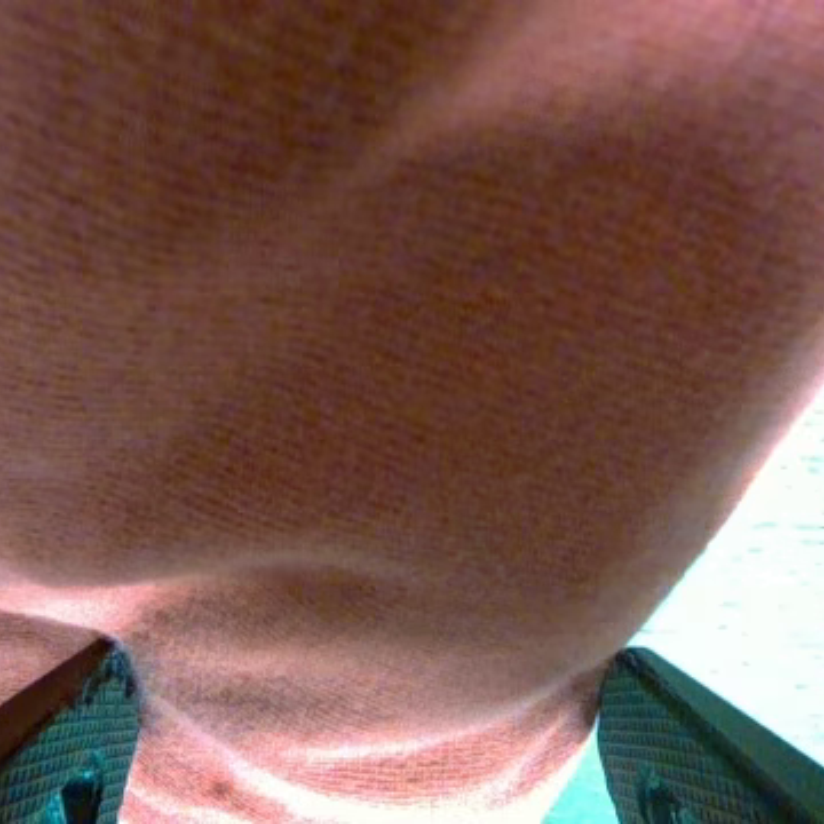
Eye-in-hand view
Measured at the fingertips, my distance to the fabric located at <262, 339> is 4.7 cm.
